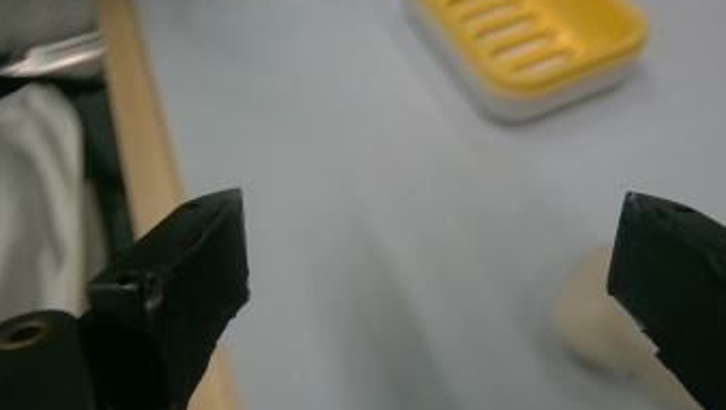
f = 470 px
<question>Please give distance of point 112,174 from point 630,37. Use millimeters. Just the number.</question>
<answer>287</answer>
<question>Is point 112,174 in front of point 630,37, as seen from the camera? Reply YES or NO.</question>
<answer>NO</answer>
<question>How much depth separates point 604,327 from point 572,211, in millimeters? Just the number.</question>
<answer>54</answer>
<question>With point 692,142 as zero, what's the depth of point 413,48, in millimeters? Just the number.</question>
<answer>49</answer>
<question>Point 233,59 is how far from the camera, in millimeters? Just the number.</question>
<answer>294</answer>
